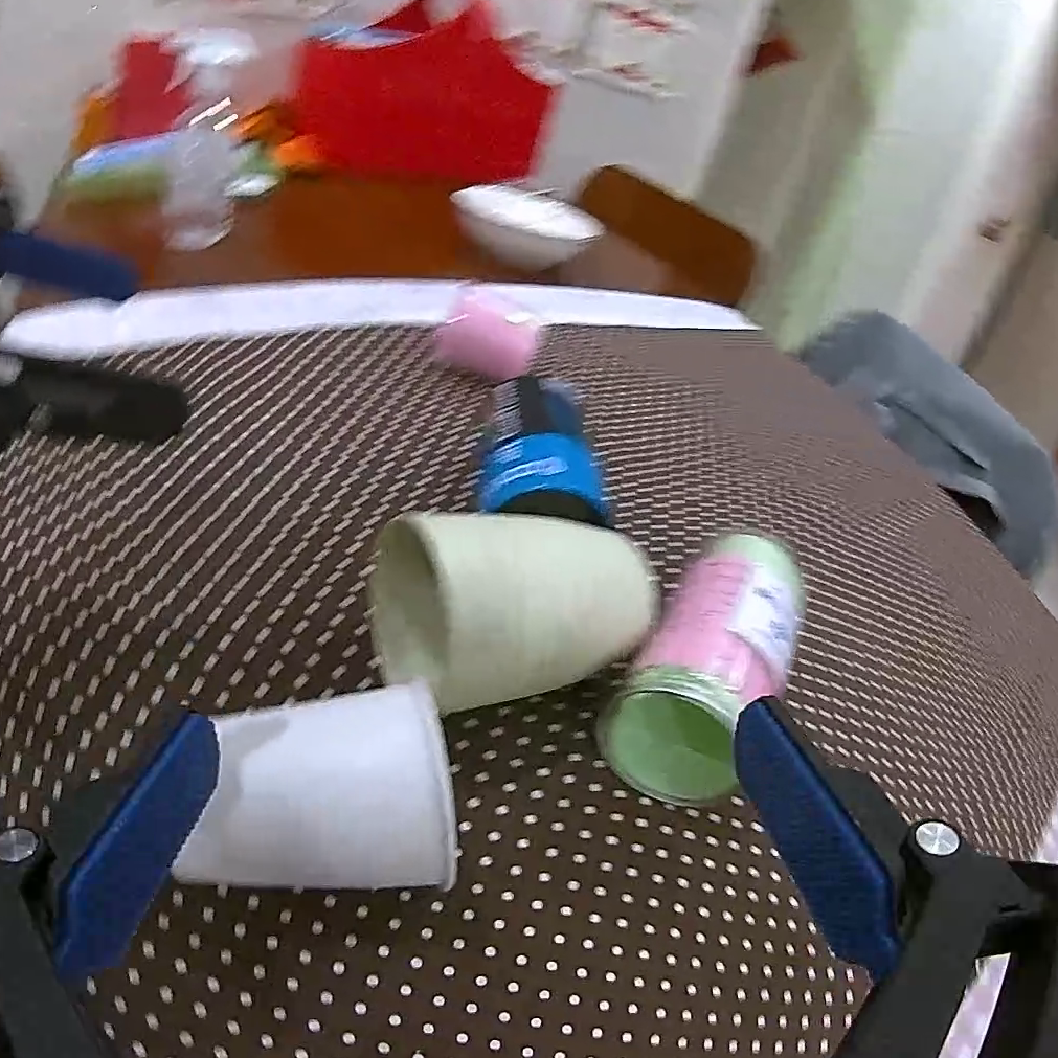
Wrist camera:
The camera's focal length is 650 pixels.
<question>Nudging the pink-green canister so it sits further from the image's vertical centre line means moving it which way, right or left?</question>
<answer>right</answer>
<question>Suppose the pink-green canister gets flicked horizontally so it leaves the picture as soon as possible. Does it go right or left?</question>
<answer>right</answer>
